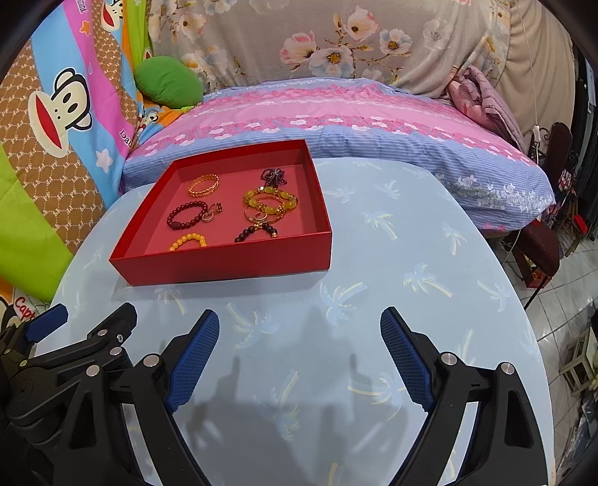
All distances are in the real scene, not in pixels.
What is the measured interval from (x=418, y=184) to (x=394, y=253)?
0.552 ft

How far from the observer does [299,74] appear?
90.1 centimetres

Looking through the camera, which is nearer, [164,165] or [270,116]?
[164,165]

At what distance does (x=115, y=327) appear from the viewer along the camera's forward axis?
0.10m

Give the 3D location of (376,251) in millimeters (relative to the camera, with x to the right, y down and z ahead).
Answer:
(82, 0, 241)

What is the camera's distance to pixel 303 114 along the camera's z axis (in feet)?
1.71

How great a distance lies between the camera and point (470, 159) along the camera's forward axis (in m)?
0.39

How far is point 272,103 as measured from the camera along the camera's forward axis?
644 mm

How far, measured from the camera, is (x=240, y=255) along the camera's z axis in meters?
0.20

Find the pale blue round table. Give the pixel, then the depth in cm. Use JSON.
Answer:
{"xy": [374, 268], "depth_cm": 22.5}

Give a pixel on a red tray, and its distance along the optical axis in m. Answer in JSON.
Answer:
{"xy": [232, 263], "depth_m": 0.209}

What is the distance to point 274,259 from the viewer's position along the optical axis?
0.688 ft

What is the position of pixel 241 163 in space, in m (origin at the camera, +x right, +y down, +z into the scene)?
(-0.102, -0.153, 0.372)

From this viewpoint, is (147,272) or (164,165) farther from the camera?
(164,165)

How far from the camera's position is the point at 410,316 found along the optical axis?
187mm

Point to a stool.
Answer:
(579,359)

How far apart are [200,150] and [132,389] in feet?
1.56

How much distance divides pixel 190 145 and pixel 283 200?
0.29 meters

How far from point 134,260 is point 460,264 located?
0.35 meters

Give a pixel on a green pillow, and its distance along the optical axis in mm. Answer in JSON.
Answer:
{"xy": [168, 83], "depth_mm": 613}

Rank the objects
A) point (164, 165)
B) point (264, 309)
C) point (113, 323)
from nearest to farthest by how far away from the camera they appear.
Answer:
point (113, 323), point (264, 309), point (164, 165)
